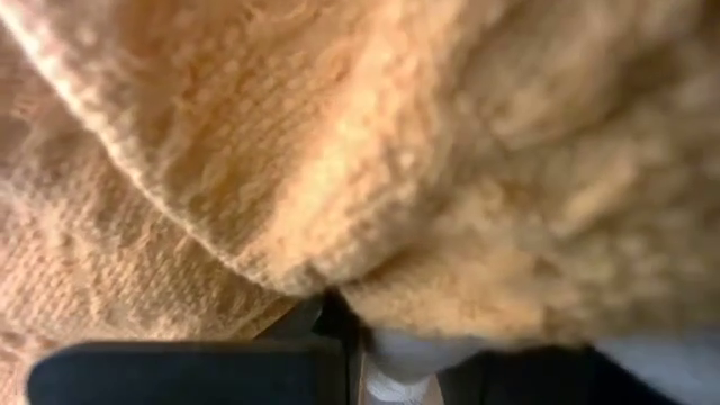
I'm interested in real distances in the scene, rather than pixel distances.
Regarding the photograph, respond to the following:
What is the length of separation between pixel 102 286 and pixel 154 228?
2.1 centimetres

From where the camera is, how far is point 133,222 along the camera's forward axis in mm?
91

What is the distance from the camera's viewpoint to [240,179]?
0.263ft

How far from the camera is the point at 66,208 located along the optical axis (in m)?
0.090

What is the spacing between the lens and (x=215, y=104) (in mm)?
77

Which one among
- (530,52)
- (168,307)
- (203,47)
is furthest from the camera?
(168,307)

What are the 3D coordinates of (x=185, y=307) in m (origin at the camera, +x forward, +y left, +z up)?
(0.095, 0.046, -0.028)

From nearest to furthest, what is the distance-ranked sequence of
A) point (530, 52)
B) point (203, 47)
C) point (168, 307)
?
point (530, 52) → point (203, 47) → point (168, 307)

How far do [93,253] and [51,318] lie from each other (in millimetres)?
24

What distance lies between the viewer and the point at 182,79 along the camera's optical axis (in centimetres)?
7.5

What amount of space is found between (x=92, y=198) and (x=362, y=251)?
0.073 meters

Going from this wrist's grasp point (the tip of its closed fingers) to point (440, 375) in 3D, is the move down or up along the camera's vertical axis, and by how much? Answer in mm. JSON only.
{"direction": "down", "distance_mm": 22}

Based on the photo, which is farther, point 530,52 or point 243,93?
point 243,93

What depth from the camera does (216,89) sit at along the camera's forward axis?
0.076 meters

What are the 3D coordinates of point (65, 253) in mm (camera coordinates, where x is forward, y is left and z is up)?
(91, 74, -13)

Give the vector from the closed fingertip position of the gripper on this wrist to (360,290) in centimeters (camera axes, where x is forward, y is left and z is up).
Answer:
(-3.9, 1.0, 0.2)

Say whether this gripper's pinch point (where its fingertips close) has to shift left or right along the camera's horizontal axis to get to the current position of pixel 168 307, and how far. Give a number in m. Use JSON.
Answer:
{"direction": "left", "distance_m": 0.060}

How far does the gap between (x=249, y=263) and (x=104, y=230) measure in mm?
42

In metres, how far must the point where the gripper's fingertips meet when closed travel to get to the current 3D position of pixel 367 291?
0.041

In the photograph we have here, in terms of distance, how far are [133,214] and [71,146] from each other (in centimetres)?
2.2

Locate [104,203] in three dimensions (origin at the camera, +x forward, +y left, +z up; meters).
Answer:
(0.090, 0.064, 0.000)

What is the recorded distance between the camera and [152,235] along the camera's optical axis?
0.298 ft

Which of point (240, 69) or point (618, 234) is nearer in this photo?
point (618, 234)

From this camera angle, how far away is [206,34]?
72mm

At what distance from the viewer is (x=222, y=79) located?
7.6 cm

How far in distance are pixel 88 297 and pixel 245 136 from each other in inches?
2.43

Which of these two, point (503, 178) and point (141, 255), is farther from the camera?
point (141, 255)
